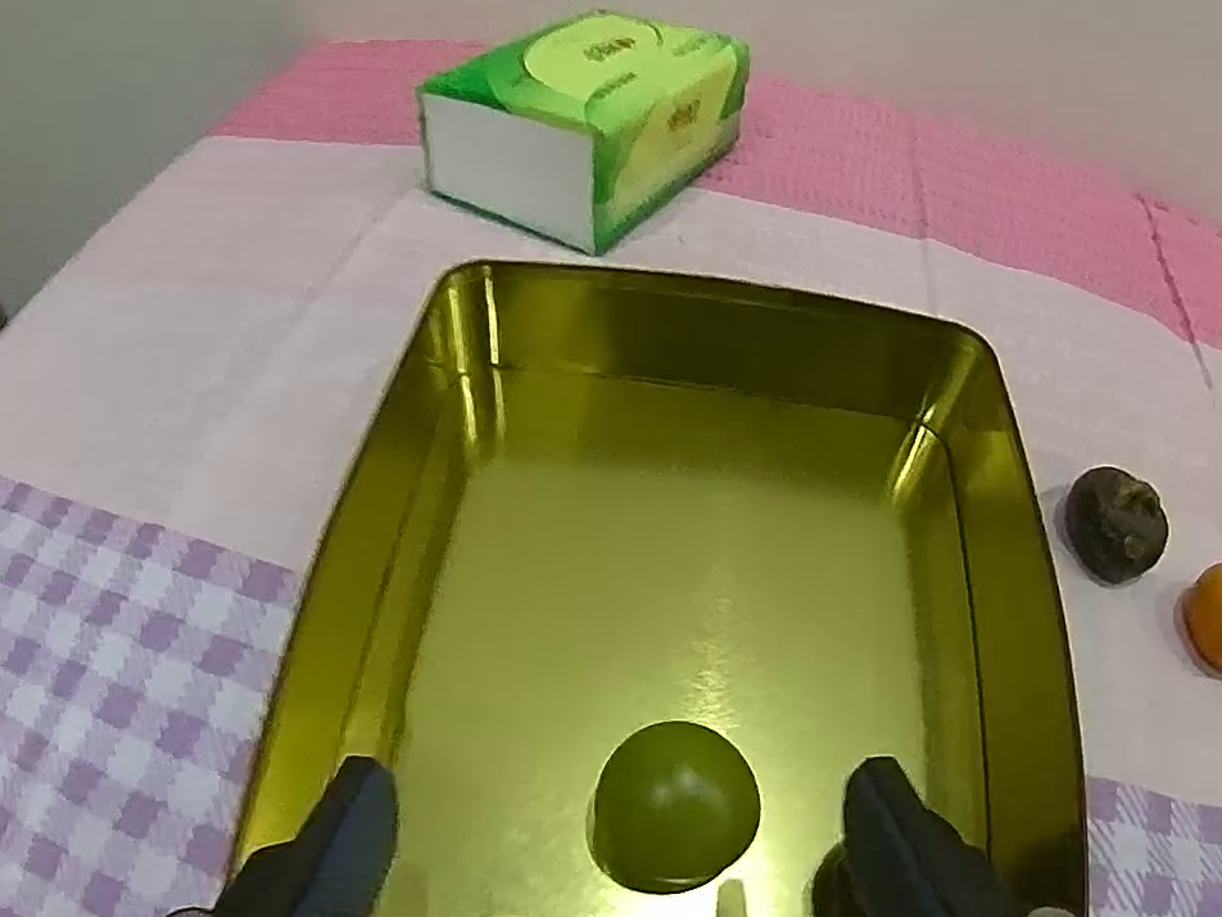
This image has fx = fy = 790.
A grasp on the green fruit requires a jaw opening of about 0.038 meters.
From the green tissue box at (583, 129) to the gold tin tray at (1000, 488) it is 0.197 meters.
